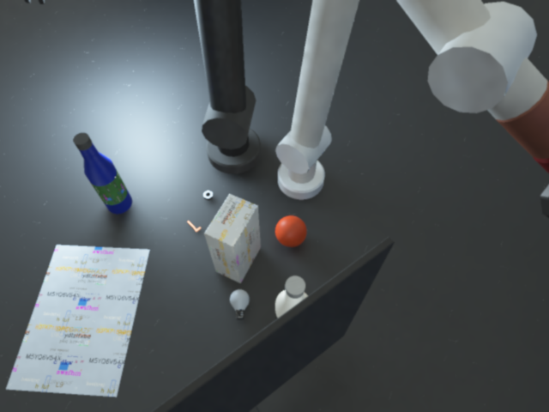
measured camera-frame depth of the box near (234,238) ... 73.9 cm
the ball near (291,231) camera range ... 87.4 cm
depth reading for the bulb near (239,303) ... 82.5 cm
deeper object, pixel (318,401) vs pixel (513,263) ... Pixel (513,263)
